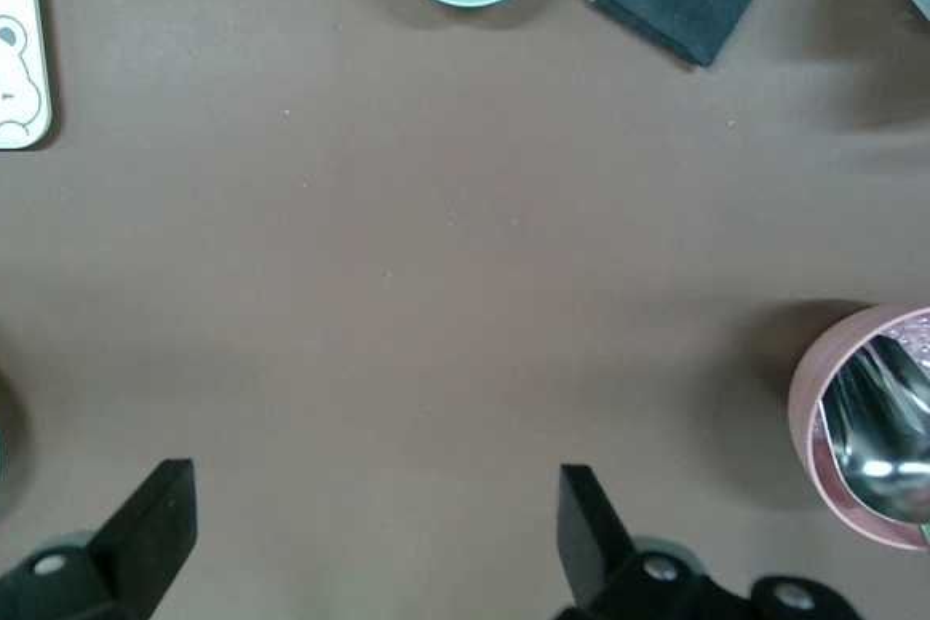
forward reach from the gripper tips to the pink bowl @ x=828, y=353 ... 299 mm
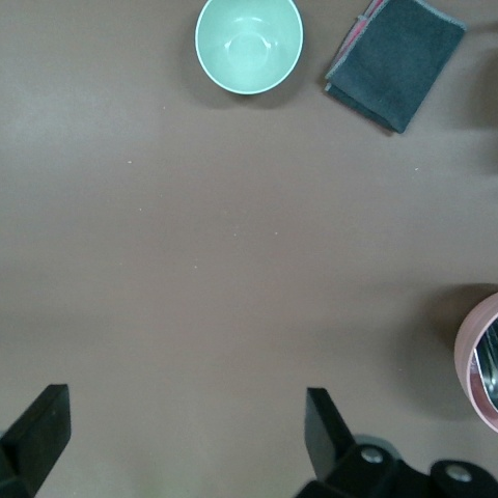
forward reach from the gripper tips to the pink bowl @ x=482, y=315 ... 297 mm
